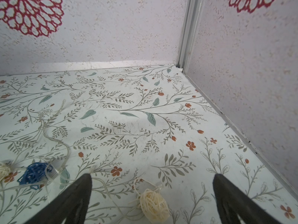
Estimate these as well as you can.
Operator check: the blue ball at (33,174) left or right of TCP?
=> left
Still short of the blue ball at (33,174) after the jaws advance 90 mm straight ahead?
=> no
